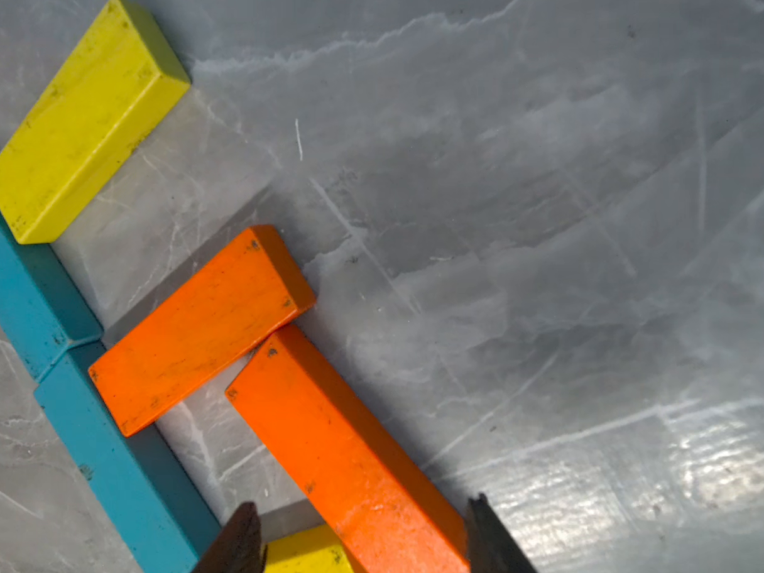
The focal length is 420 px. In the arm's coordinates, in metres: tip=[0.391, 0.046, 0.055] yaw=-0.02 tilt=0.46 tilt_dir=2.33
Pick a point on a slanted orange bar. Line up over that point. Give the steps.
Slanted orange bar: at (348, 452)
Where the gripper would land: (413, 434)
Error right in the picture ≈ -0.017 m
Error up in the picture ≈ -0.001 m
Picture right, in the arm's axes = (cos(yaw), sin(yaw)) = (cos(-0.02), sin(-0.02)) = (1.000, -0.020)
Picture up, in the arm's axes = (-sin(yaw), cos(yaw)) = (0.020, 1.000)
Move = error right · picture right + error up · picture up = -0.017 · (1.000, -0.020) + (-0.001) · (0.020, 1.000) = (-0.017, -0.001) m
Goal = tip + move = (0.391, 0.046) + (-0.017, -0.001) = (0.374, 0.045) m
Distance to move = √((-0.017)² + (-0.001)²) = 0.017 m
Lined up before moving (within 0.02 m)? 0.017 < 0.02, so yes
